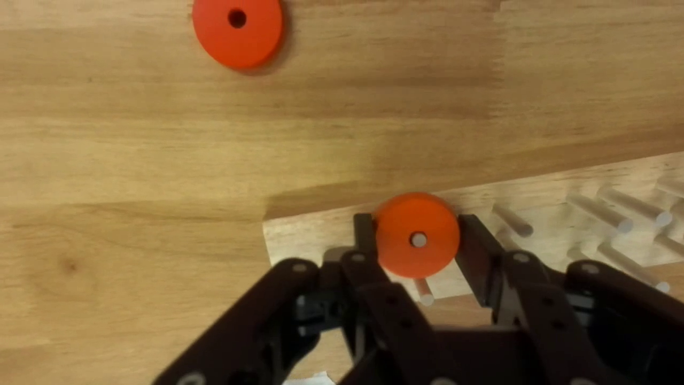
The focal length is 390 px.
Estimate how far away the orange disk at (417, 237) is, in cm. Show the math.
Real size ~ 3.4 cm
Edges: (415, 192), (420, 277)
Apparent size = sqrt((420 - 415)**2 + (277 - 192)**2) = 85 px
Depth = focal length * real size / apparent size = 390 * 3.4 / 85 = 15.6 cm
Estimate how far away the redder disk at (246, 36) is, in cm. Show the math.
Real size ~ 3.5 cm
Edges: (196, 36), (285, 36)
Apparent size = 285 - 196 = 89 px
Depth = focal length * real size / apparent size = 390 * 3.5 / 89 = 15.3 cm
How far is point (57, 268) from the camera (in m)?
0.193
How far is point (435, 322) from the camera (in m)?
0.206
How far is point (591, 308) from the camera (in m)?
0.114
